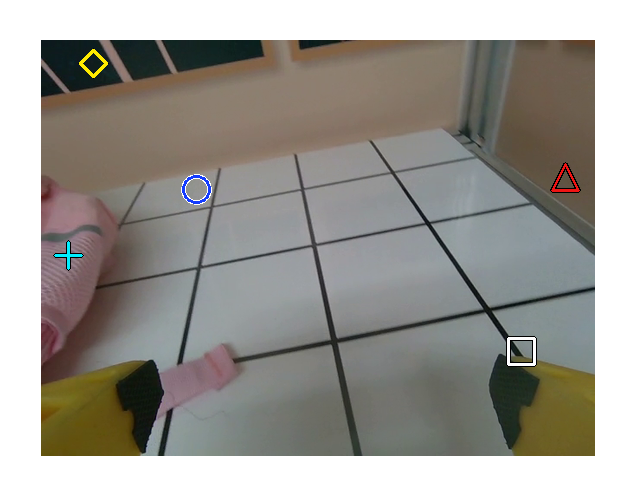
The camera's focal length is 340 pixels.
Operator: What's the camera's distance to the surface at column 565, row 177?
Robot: 34.5 centimetres
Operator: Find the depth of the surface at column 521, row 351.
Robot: 19.3 centimetres
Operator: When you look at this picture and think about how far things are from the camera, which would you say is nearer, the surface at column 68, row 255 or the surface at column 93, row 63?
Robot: the surface at column 68, row 255
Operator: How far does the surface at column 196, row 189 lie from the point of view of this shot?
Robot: 40.8 centimetres
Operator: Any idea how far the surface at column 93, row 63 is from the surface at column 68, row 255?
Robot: 28.1 centimetres
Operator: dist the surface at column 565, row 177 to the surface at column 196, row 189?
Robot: 40.2 centimetres
